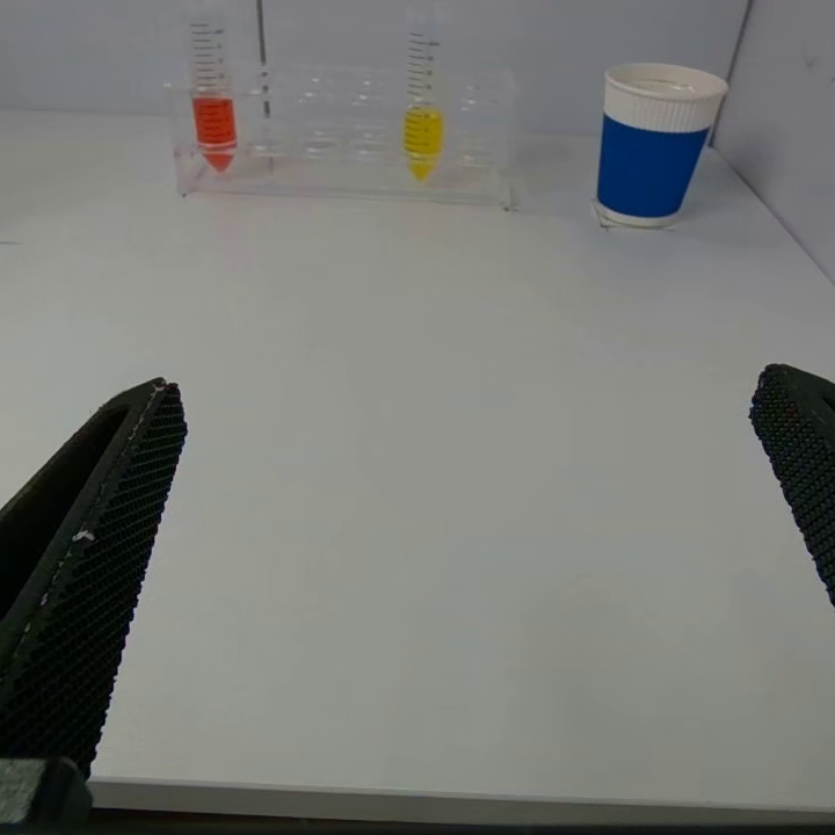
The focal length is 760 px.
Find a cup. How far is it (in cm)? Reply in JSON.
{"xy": [665, 96], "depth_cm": 45.5}
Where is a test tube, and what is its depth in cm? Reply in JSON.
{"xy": [222, 106], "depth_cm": 51.5}
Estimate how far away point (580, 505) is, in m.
0.304
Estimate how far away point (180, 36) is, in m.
0.633
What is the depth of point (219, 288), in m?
0.429
